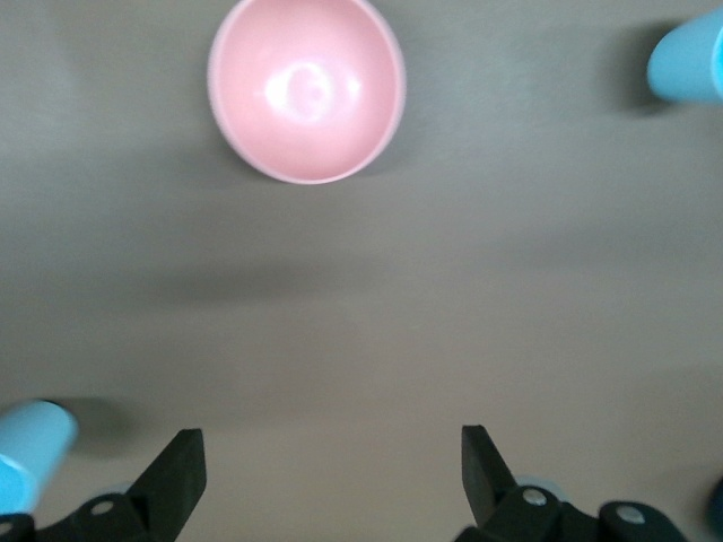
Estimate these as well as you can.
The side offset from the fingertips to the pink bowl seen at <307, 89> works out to 1.3 in left.
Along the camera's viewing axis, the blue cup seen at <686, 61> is 12.6 in out.
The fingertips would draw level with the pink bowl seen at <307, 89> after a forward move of 8.0 in.
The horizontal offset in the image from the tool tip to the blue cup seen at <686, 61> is 9.8 in right.
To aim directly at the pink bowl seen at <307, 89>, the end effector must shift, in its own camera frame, up.
